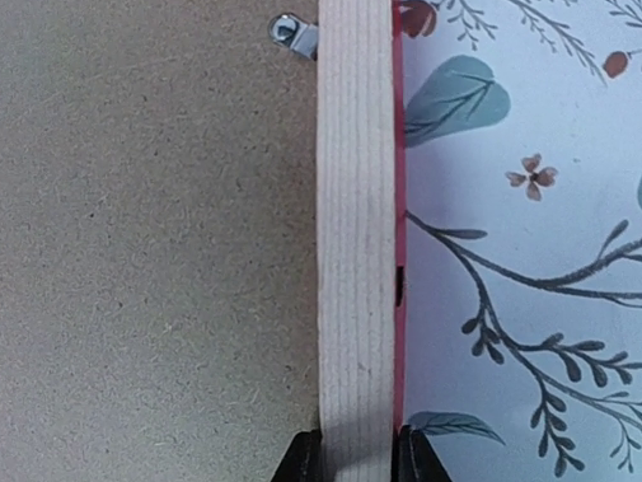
(1) What depth would a depth sensor at the camera report for the surface at (617, 434) (centimeters)? Digits only.
Solution: 8.5
(2) Now determine: the surface at (350, 370) or the surface at (73, 185), which is farther from the camera?
Solution: surface at (73, 185)
(3) Would you say the surface at (448, 108) is behind the surface at (198, 338), depth-wise, from the camera's view? Yes or no?
Solution: no
(4) In this picture, how far from the camera is the surface at (70, 257) (centimeters)? Digits only.
Solution: 13.0
(5) Please report the distance between the lens and the surface at (190, 371). [centimeters] Digits only.
Solution: 11.8
